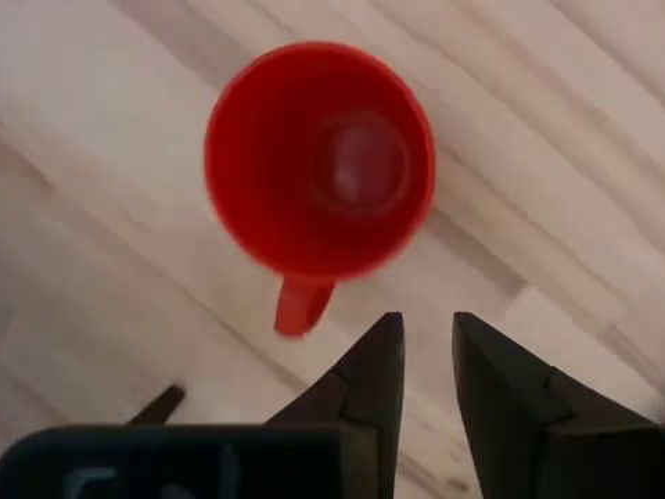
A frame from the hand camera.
Give the sideways, vertical and forward/back distances from the fingertips to the red mug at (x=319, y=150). Give it in inches. Answer: 2.0 in left / 0.9 in up / 6.0 in forward
